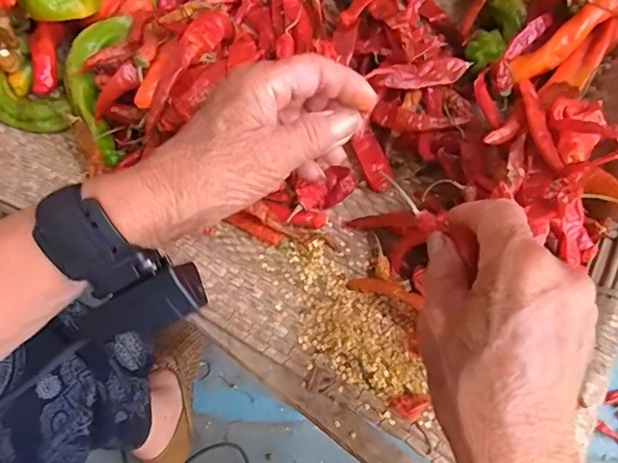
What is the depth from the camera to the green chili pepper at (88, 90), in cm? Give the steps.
Opposite edges: (119, 14), (107, 166)
Actual size across the line of sight ≈ 12.0 cm
Size in the image = √((119 − 107)² + (166 − 14)²) = 152 px
Focal length ≈ 470 px
Distance from the camera = focal length × actual size / size in the image = 470 × 12.0 / 152 = 37.1 cm
